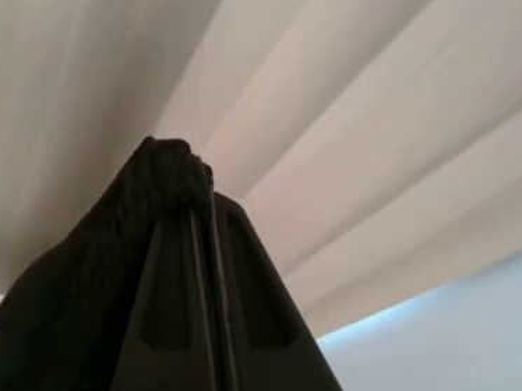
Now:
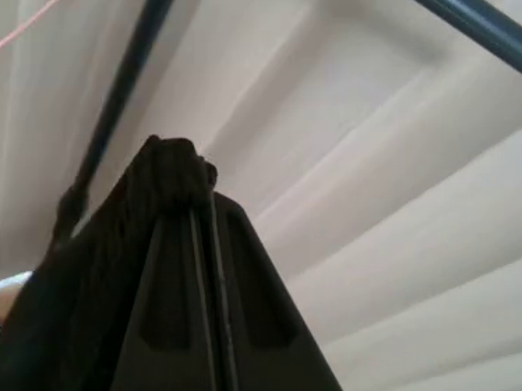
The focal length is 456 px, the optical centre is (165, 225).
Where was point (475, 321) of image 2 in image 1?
[298, 200]
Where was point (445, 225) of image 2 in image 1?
[221, 90]
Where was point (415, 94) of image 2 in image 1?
out of view
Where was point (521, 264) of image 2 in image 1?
[307, 122]
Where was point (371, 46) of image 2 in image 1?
out of view
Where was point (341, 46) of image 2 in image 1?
out of view
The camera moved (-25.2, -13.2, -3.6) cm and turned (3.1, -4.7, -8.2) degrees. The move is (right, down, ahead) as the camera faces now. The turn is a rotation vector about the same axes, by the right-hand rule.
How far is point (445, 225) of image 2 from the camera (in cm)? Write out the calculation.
In image 1: (221, 90)
Lens distortion: small
Without the rotation = (221, 90) rotated by (-3.1, 4.7, 8.2) degrees = (275, 127)
Shift in x = 275 - 445 = -170 px
Pixels from centre = 275 - 165 = 110 px
Depth = (focal length × move right - pixels from centre × move ahead) / shift = (456 × (-25.2) - 110 × (-3.6)) / (-170) = (-11491.2 - (-396)) / (-170) = -11095.2 / (-170) = 65.3 cm
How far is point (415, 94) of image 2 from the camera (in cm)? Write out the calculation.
In image 1: out of view, so can't triangulate
Depth by eye ≈ 50.4 cm
